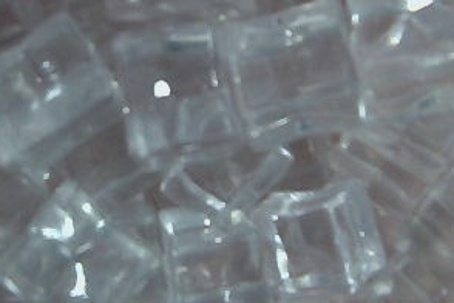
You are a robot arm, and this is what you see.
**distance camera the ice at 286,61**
13.5 centimetres.

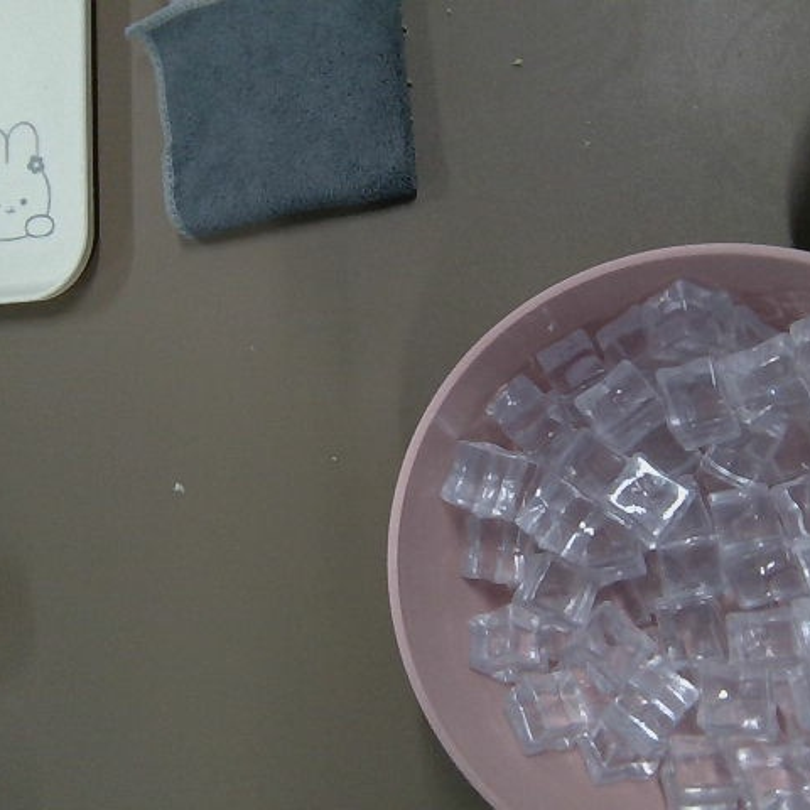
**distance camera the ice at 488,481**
28.4 centimetres.

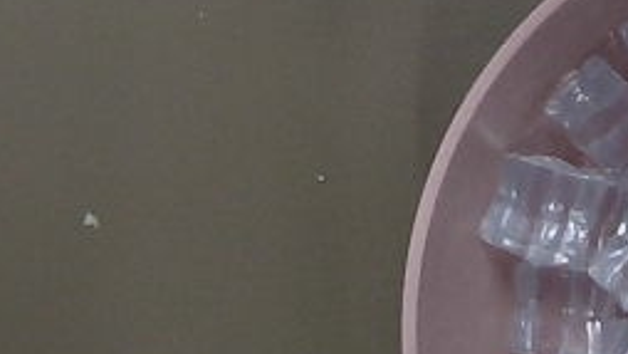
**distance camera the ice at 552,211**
28.4 centimetres.

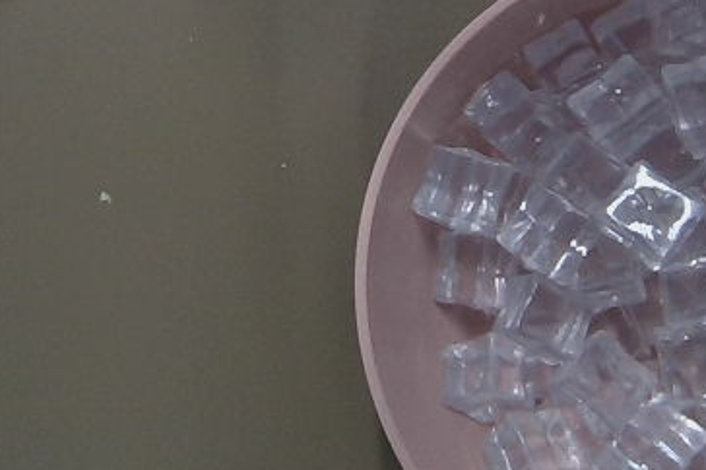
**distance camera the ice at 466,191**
28.6 centimetres.

